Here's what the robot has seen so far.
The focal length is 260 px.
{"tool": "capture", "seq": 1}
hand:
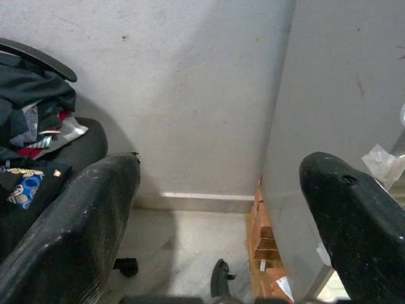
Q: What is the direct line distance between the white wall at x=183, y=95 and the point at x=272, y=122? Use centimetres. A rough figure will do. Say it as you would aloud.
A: twenty-seven centimetres
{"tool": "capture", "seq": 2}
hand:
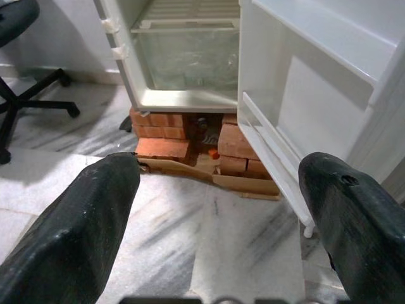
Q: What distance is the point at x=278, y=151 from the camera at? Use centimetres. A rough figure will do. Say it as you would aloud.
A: fifty-eight centimetres
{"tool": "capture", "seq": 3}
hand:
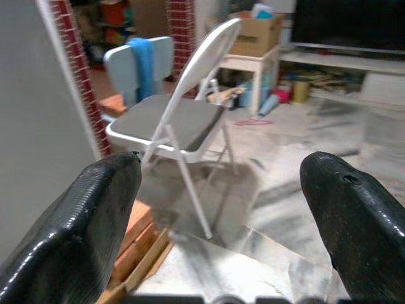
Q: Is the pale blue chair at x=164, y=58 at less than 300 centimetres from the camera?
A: yes
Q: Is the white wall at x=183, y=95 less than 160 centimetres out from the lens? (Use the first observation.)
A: yes
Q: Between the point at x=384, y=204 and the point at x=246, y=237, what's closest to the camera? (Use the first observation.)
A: the point at x=384, y=204
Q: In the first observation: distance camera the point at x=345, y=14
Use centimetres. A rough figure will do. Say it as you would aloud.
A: thirty-six centimetres
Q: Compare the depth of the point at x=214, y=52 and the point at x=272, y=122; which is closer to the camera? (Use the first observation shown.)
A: the point at x=214, y=52
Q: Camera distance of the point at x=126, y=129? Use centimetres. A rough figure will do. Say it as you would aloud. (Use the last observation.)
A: ninety-one centimetres
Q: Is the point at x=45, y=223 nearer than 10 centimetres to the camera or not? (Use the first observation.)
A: yes
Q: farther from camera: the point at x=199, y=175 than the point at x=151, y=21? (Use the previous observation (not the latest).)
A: yes
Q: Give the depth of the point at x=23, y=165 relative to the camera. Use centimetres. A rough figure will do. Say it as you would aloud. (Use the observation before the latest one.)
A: one hundred five centimetres
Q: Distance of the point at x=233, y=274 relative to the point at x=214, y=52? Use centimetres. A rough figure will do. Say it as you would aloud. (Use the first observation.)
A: sixty-seven centimetres
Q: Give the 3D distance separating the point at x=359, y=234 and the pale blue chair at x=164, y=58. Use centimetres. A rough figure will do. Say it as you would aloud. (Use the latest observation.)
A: one hundred nineteen centimetres
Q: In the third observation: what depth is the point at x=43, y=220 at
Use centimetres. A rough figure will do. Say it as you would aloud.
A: six centimetres
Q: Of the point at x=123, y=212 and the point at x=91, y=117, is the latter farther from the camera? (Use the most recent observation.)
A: yes
